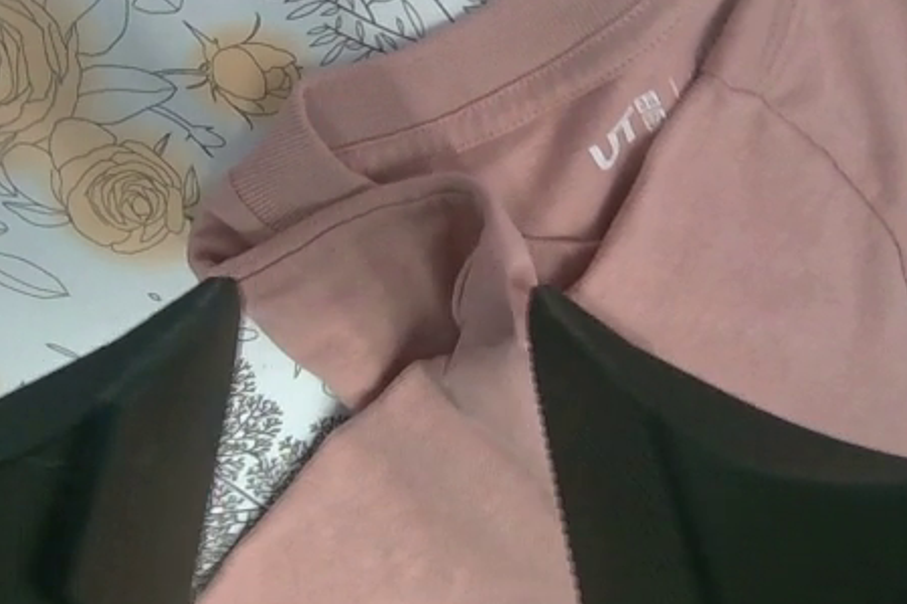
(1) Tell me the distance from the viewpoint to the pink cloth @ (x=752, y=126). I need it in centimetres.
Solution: approx. 19.3 centimeters
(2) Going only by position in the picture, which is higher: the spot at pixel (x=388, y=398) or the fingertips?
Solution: the fingertips
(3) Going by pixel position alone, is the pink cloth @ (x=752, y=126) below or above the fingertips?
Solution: above
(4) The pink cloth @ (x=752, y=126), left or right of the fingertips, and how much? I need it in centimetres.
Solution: right by 9.1 centimeters
